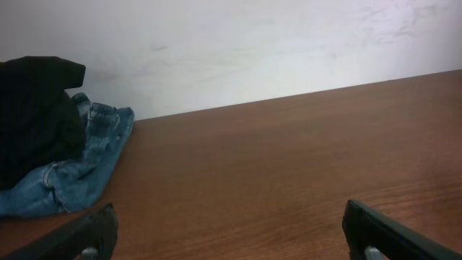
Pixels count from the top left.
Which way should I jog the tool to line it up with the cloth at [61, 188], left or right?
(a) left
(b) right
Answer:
a
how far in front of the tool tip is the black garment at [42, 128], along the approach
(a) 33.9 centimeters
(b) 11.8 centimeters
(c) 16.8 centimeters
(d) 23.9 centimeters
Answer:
d
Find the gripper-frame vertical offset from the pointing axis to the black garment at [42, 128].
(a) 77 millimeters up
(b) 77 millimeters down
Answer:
b
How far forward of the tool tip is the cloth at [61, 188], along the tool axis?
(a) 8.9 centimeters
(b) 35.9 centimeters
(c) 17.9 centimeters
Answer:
c
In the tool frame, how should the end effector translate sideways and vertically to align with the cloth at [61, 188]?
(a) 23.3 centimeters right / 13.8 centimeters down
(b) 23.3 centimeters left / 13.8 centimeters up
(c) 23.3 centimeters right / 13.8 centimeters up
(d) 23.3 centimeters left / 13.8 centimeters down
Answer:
d
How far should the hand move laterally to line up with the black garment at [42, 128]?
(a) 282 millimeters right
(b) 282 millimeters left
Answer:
b
